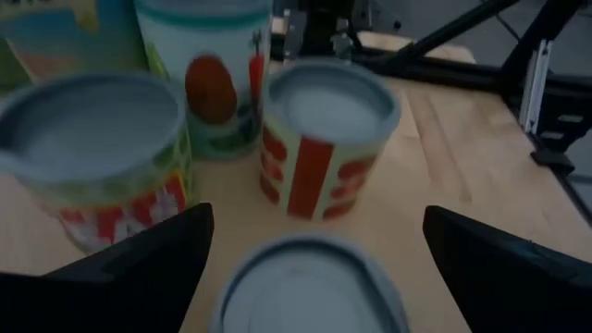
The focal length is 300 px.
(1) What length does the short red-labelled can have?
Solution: About 8.3 cm.
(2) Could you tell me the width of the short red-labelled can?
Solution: About 5.4 cm.
